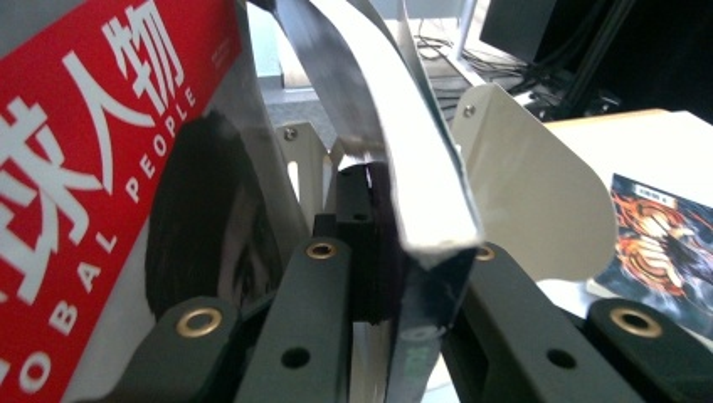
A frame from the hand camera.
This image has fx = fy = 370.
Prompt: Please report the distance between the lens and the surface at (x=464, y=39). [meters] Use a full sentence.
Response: The surface at (x=464, y=39) has a depth from the camera of 2.015 m.

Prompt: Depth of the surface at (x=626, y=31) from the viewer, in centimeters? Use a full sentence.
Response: The z-distance from the camera to the surface at (x=626, y=31) is 136.7 cm.

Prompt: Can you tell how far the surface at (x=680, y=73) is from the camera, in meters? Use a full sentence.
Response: The estimated depth of the surface at (x=680, y=73) from the camera is 1.315 m.

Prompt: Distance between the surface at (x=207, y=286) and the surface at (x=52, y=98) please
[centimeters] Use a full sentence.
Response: The surface at (x=207, y=286) and the surface at (x=52, y=98) are 7.3 cm apart.

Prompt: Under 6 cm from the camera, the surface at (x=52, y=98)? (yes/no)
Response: no

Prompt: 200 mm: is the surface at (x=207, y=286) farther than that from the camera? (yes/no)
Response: no

